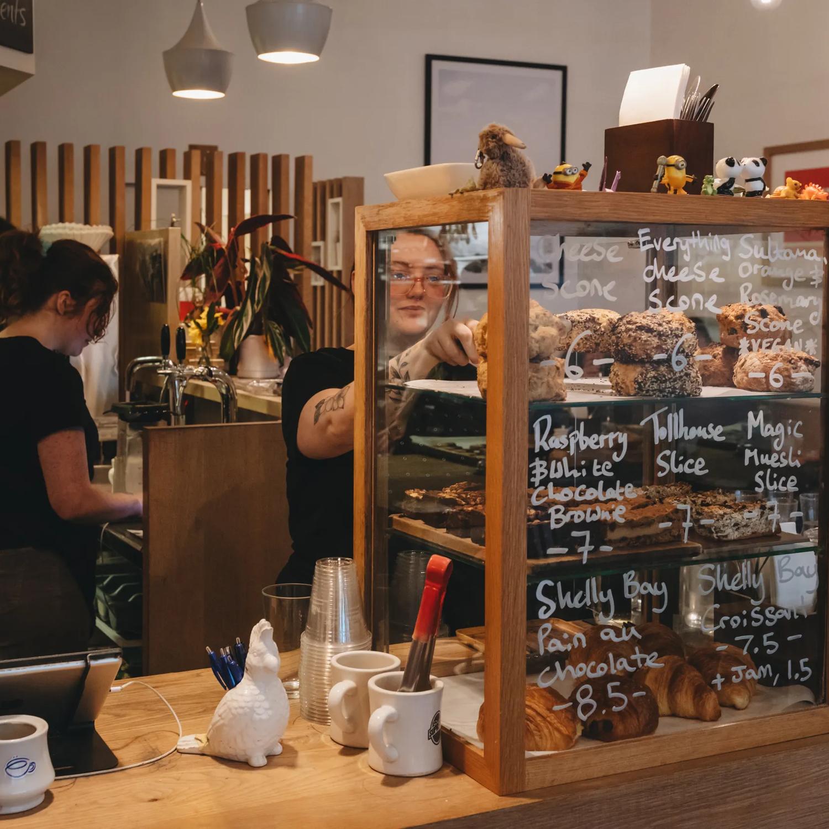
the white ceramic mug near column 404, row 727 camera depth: 1.50 meters
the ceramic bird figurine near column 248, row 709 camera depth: 1.52 meters
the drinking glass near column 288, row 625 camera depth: 1.68 meters
